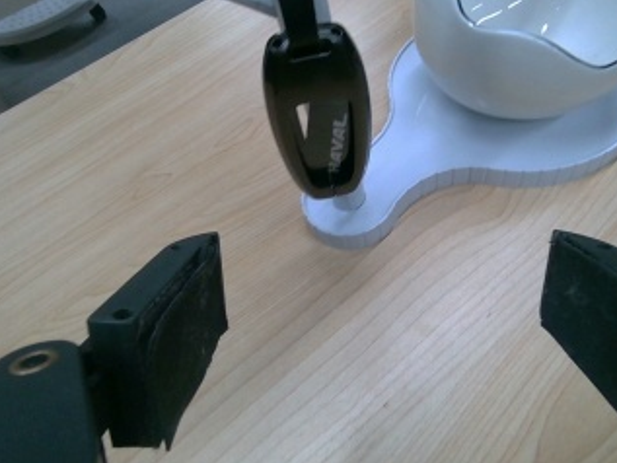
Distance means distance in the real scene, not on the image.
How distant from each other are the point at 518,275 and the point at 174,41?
36.7cm

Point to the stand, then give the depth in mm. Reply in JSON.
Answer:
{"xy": [510, 144], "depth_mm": 248}

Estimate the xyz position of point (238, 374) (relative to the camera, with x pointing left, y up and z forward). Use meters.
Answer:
(0.037, -0.076, 0.226)

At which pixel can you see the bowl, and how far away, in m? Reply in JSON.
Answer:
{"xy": [540, 51], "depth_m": 0.190}

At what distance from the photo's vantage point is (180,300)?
0.08 m

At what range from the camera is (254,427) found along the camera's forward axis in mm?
210

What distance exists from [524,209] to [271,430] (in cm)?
18.5

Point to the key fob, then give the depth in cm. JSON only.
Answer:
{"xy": [316, 109], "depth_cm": 16.4}

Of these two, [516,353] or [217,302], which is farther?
[516,353]

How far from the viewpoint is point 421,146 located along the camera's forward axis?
0.26 m

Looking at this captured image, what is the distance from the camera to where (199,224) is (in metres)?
0.28

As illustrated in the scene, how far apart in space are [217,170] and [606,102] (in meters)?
0.26

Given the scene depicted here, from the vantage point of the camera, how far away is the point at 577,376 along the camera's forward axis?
188 millimetres

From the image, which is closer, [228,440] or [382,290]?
[228,440]

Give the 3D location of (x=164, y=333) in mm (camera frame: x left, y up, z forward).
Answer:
(24, -17, 73)

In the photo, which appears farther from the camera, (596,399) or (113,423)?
(596,399)

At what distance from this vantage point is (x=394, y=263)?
23.9cm

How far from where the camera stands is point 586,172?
0.786 ft

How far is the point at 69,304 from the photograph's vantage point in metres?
0.27

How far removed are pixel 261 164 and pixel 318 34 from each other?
16.3 cm
